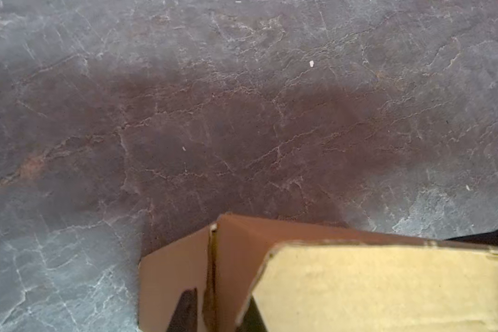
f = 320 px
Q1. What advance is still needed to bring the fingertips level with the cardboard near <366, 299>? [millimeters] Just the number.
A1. 12

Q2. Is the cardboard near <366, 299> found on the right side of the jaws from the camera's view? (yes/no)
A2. yes

